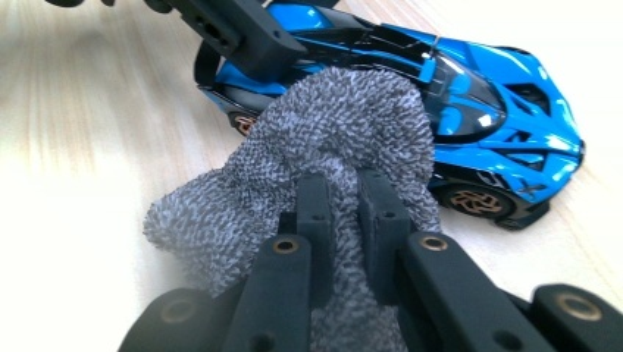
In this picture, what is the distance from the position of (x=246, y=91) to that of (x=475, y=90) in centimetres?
8.7

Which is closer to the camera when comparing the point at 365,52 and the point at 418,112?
the point at 418,112

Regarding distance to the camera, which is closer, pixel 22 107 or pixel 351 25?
pixel 351 25

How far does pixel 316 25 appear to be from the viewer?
0.137 metres

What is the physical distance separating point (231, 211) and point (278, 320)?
0.044 meters

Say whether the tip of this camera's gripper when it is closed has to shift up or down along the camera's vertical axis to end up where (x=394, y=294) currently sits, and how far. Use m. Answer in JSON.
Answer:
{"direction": "down", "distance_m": 0.021}

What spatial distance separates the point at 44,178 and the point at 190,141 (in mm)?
67

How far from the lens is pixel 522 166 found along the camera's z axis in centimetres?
10.9

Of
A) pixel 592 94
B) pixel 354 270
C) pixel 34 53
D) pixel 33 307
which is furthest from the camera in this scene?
pixel 34 53

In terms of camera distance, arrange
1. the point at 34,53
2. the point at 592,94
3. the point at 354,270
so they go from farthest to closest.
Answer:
the point at 34,53, the point at 592,94, the point at 354,270

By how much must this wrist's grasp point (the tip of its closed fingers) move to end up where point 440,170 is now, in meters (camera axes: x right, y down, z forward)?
(0.037, -0.008, 0.001)

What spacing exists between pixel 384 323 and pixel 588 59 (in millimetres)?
173

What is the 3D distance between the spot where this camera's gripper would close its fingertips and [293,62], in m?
0.055

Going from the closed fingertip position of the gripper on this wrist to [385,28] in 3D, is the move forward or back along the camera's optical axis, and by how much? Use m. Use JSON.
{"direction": "forward", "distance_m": 0.019}

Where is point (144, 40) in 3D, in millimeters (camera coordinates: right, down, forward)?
(-98, -80, 186)

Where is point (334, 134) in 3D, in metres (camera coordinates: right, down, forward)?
(0.006, -0.011, 0.087)

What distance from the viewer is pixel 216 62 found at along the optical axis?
0.419 ft

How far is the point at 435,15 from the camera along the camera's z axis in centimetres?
18.0

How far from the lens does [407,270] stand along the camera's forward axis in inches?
2.63

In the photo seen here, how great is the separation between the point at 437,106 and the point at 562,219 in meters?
0.065

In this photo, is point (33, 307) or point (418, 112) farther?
point (33, 307)

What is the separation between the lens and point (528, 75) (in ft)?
0.400

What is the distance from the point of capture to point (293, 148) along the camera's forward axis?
88 millimetres

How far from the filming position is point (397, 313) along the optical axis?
7.5 centimetres

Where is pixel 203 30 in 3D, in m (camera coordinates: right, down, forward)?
(-0.038, -0.052, 0.113)

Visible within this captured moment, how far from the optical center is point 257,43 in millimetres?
112

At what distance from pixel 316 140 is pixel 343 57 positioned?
0.179ft
